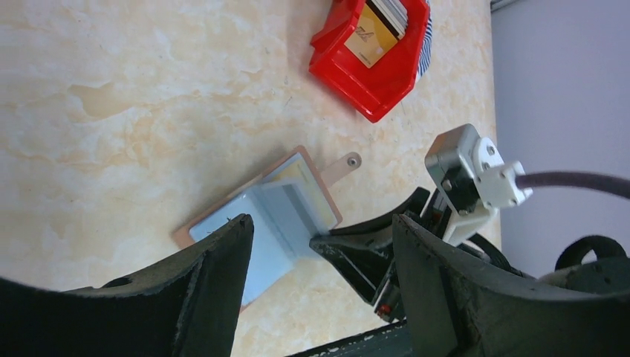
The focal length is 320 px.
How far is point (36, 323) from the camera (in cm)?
4.0
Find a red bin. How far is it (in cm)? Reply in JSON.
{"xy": [381, 91], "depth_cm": 43.1}
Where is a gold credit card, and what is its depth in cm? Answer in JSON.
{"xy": [373, 40], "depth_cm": 44.0}
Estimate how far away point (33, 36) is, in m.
0.231
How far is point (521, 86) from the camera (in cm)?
79.4
